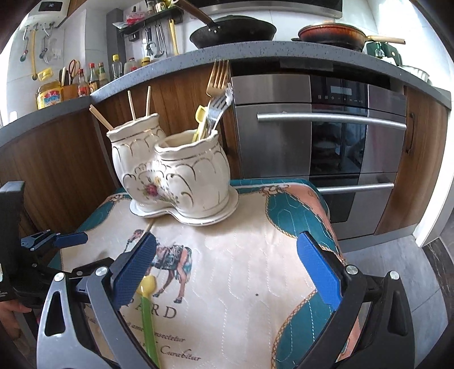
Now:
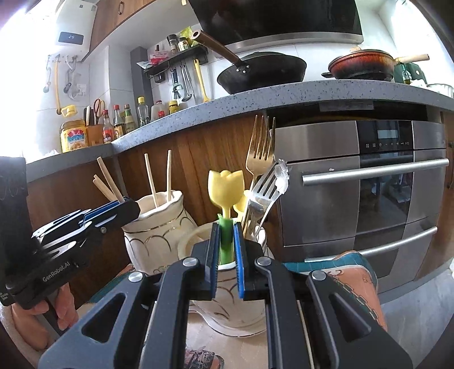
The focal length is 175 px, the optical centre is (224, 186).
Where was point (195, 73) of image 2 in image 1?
[169, 32]
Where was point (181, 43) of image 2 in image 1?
[158, 4]
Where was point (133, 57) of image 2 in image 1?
[109, 19]
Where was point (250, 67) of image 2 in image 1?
[222, 28]
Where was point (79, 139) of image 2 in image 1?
[55, 99]
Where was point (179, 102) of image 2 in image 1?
[152, 58]
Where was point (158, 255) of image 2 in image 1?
[140, 153]
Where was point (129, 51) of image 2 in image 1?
[105, 14]
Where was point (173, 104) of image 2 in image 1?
[146, 61]
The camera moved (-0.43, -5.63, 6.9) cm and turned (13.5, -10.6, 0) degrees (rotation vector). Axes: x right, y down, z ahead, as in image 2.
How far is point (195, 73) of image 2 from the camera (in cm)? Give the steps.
Same point in image 1: (169, 32)
Lens distortion: too large to triangulate
Depth by eye ≈ 83.8 cm
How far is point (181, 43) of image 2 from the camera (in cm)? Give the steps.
Same point in image 1: (158, 4)
Lens distortion: too large to triangulate
Depth by eye ≈ 70.9 cm
